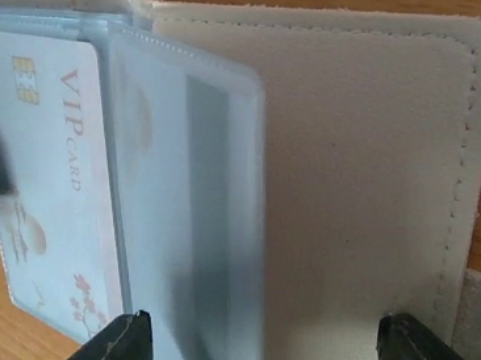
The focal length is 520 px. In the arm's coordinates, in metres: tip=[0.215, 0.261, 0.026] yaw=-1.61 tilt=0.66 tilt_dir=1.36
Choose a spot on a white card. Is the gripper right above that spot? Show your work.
White card: at (33, 84)
Going straight down, the gripper lands at: (265, 342)
Offset right in the image ≈ -0.070 m
Offset up in the image ≈ 0.039 m
Image right, in the arm's axes = (cos(yaw), sin(yaw)) = (cos(-1.61), sin(-1.61)) = (-0.039, -0.999)
Image up, in the arm's axes = (-sin(yaw), cos(yaw)) = (0.999, -0.039)
Move = offset right × image right + offset up × image up = -0.070 × (-0.039, -0.999) + 0.039 × (0.999, -0.039) = (0.042, 0.068) m
Target = tip + move = (0.215, 0.261) + (0.042, 0.068) = (0.257, 0.329) m
Length of the move = √(0.042² + 0.068²) = 0.080 m
Lined up (within 0.02 m)? 0.080 ≥ 0.02, so no
